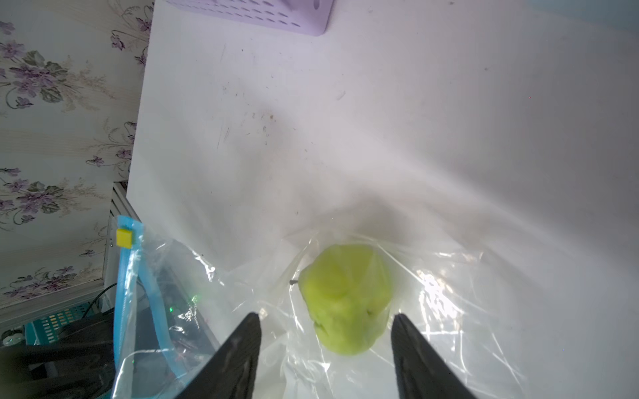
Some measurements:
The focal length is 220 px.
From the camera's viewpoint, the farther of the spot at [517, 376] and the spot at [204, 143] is the spot at [204, 143].
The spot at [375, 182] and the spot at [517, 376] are 14.9cm apart.
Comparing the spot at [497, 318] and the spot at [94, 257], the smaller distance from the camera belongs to the spot at [497, 318].
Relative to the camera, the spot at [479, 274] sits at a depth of 14.9cm.
